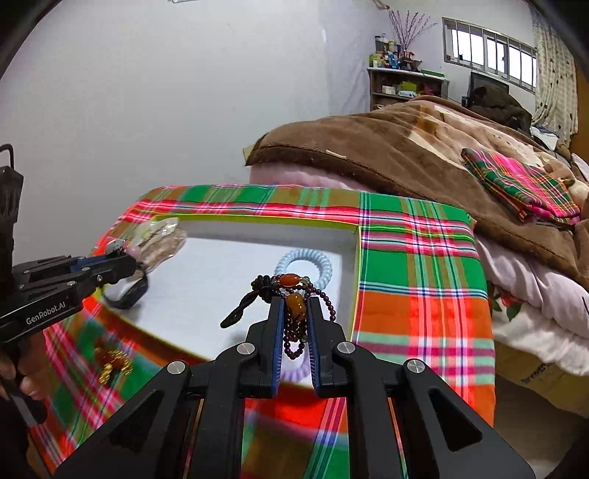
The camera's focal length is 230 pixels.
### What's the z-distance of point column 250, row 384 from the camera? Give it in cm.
Its depth is about 6.2 centimeters.

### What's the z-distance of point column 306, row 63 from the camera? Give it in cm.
Its depth is about 108.2 centimeters.

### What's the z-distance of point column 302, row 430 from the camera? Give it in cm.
Its depth is about 11.9 centimeters.

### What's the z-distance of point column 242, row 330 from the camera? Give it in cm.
Its depth is about 18.2 centimeters.

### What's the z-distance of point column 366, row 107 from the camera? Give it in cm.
Its depth is about 174.9 centimeters.

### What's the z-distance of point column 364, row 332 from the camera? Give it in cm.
Its depth is about 16.8 centimeters.

